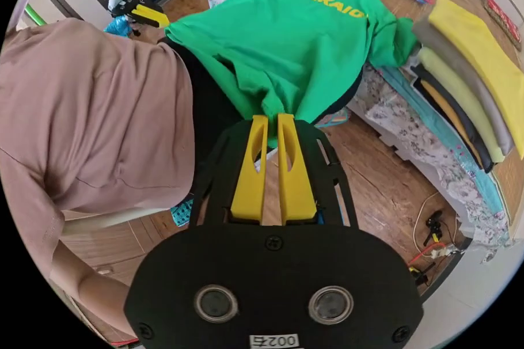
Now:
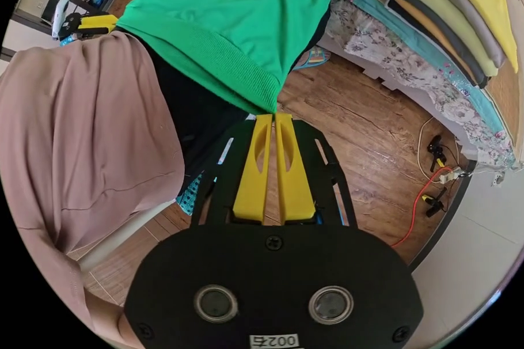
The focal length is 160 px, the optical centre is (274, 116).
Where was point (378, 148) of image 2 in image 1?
[376, 214]
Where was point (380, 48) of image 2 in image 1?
[399, 121]
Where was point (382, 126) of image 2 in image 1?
[386, 194]
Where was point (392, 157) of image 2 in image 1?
[388, 225]
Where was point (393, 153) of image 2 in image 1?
[390, 221]
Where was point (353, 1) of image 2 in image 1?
[382, 74]
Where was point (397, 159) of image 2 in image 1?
[393, 228]
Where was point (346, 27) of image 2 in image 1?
[371, 95]
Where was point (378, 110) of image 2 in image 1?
[385, 178]
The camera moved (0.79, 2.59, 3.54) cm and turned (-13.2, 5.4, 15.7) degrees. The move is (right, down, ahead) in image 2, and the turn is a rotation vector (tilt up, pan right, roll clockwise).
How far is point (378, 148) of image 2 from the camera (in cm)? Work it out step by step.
Same point in image 1: (376, 214)
Lens distortion: too large to triangulate
Estimated depth ≈ 83.0 cm
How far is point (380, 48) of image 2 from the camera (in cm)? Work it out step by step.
Same point in image 1: (399, 121)
Lens distortion: too large to triangulate
Estimated depth ≈ 48.5 cm
